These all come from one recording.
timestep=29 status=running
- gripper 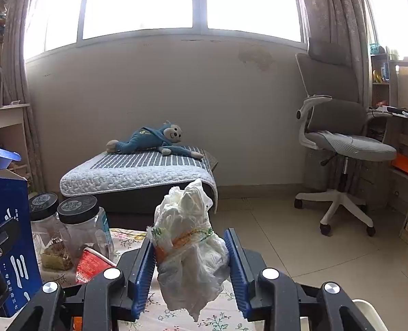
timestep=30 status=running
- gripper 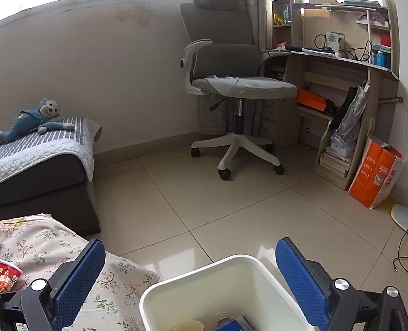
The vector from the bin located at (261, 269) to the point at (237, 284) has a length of 7.4 centimetres.
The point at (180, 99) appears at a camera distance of 134.2 centimetres.
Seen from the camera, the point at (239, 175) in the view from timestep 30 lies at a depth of 112.5 centimetres.
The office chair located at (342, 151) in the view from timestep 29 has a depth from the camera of 81.7 centimetres.
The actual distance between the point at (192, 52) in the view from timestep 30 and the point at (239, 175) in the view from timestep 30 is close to 70.0 centimetres.
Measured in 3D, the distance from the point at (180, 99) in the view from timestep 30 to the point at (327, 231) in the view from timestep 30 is 113.8 centimetres.
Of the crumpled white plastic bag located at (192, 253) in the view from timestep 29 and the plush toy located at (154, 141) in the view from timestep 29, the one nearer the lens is the crumpled white plastic bag.
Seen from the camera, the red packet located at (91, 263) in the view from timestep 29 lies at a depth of 31.6 centimetres.
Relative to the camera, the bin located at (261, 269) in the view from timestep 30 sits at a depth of 32.5 centimetres.
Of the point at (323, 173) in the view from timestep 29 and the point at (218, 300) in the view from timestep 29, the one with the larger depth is the point at (323, 173) in the view from timestep 29.
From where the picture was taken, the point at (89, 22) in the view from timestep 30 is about 84.6 centimetres away.
